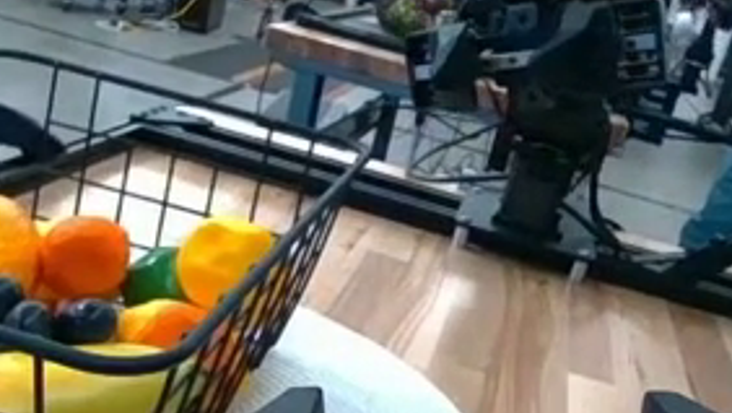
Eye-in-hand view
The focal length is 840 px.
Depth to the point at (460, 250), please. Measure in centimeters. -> 72.1 centimeters
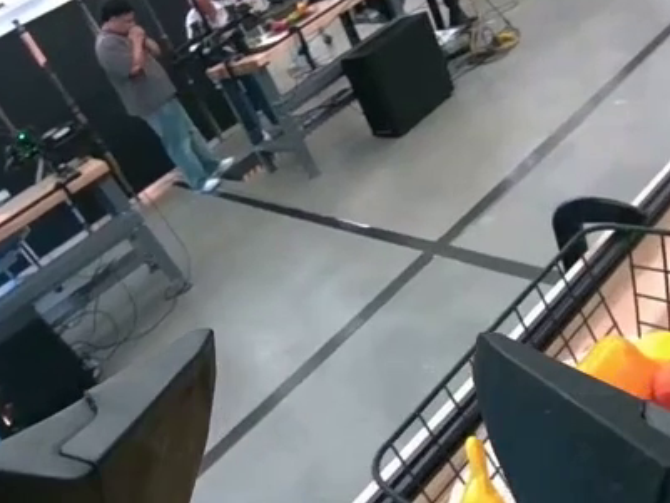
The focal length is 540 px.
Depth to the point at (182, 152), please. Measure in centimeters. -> 402.3 centimeters
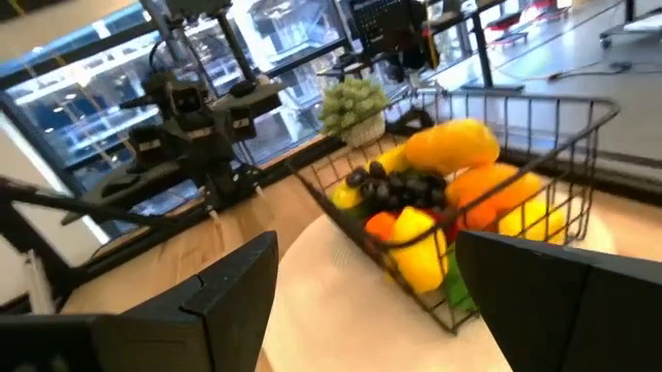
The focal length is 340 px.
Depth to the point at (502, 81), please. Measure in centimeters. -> 336.9 centimeters
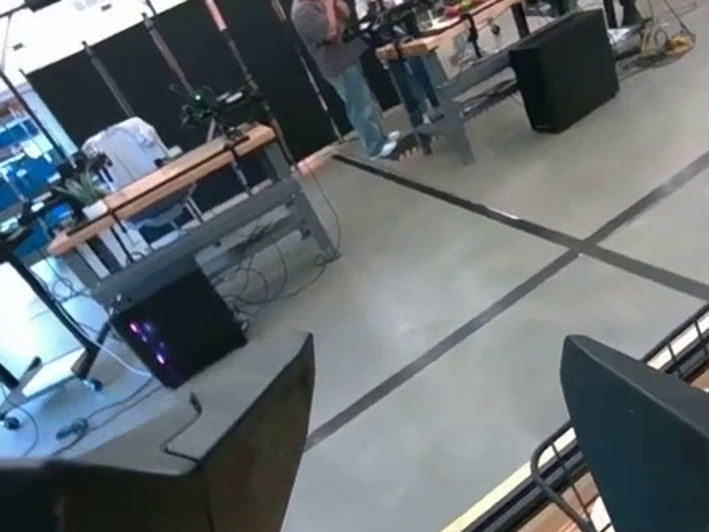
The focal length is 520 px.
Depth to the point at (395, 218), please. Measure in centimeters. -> 328.1 centimeters
